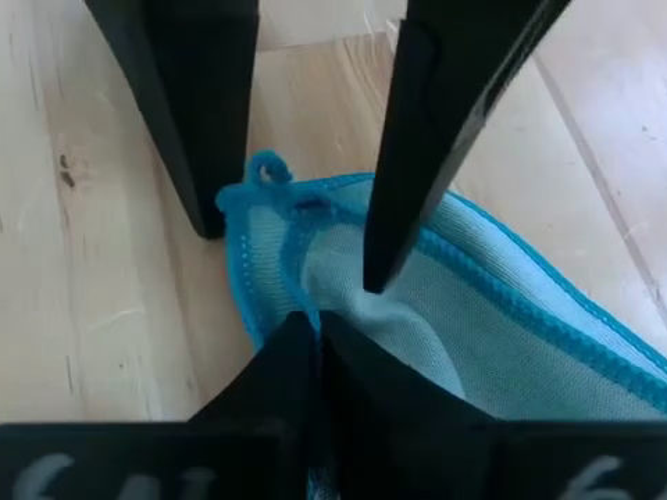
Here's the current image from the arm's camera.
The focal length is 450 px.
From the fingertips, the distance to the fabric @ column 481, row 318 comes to 4.4 centimetres.
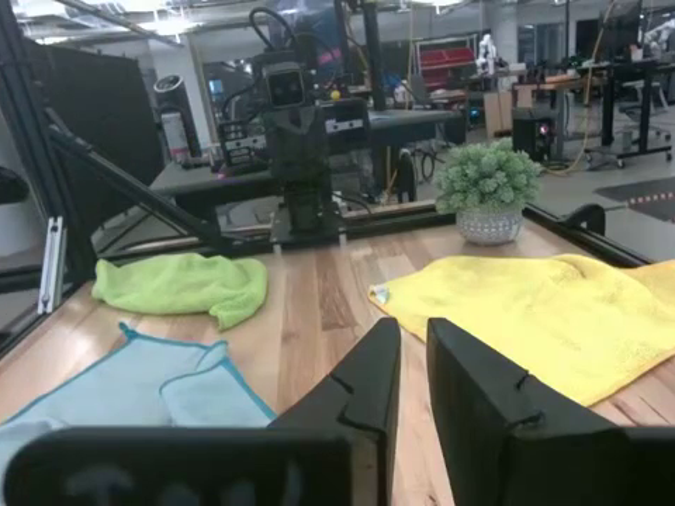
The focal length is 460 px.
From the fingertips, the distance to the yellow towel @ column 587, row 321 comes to 38.8 centimetres.
